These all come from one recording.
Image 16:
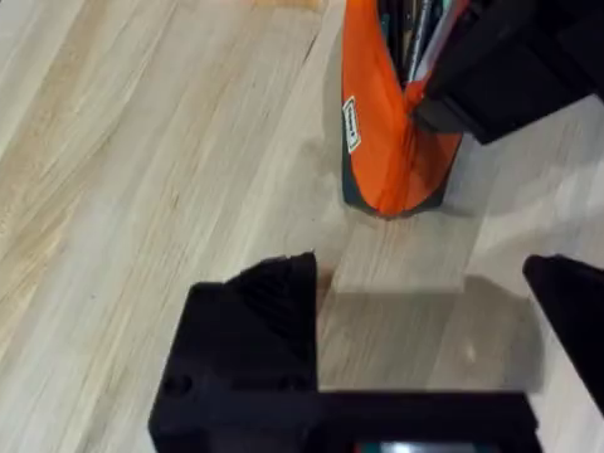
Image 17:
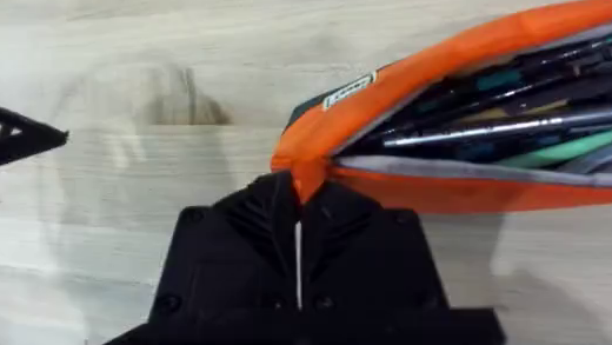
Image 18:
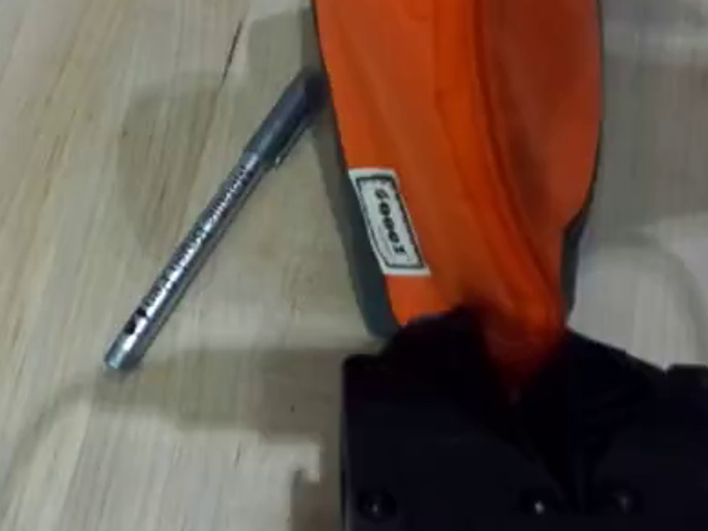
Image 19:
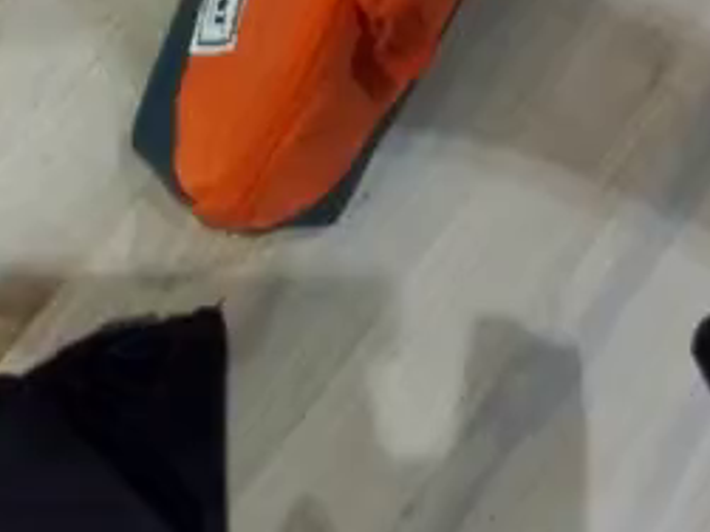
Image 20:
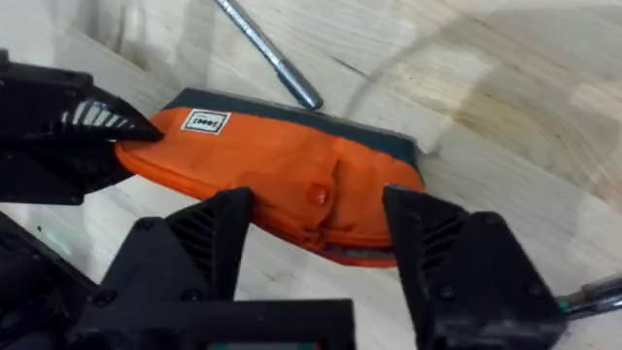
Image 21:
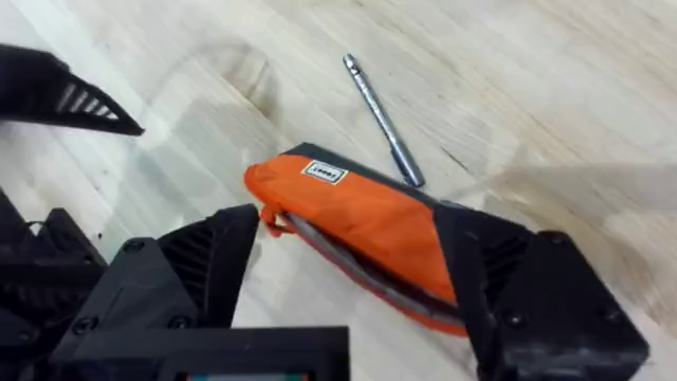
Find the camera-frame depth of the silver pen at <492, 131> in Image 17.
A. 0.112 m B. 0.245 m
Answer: B
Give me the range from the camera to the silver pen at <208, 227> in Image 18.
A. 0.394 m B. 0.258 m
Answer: B
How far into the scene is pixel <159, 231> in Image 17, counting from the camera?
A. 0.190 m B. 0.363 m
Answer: B
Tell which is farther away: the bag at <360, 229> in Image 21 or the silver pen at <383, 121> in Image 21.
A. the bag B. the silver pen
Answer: B
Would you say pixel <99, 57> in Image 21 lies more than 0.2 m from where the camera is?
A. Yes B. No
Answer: A
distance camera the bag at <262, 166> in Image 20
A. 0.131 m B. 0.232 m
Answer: B
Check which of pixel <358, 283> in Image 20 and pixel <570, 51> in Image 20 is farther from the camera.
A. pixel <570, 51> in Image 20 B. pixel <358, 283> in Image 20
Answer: B
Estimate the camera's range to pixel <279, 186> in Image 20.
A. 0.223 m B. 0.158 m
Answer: A
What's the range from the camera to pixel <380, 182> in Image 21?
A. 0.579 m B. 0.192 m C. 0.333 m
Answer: C
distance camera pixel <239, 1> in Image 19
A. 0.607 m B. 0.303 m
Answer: B
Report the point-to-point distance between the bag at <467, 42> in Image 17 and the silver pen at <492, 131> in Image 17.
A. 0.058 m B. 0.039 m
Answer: A
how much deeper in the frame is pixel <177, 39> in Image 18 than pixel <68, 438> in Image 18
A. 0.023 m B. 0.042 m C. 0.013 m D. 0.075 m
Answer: B
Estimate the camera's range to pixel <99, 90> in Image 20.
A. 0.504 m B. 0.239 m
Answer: B
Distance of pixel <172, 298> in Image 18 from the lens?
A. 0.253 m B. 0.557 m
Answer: A
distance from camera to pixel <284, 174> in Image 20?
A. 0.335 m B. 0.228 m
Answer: B
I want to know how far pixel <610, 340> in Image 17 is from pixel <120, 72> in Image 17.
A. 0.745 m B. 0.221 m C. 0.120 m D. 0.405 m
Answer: D
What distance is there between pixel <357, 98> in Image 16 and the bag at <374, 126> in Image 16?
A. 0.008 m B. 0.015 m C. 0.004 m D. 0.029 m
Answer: D
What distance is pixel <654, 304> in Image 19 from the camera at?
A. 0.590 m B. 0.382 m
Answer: B
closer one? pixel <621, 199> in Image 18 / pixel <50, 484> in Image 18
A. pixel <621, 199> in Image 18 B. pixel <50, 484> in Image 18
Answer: B
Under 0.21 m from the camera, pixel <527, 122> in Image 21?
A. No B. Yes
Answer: A
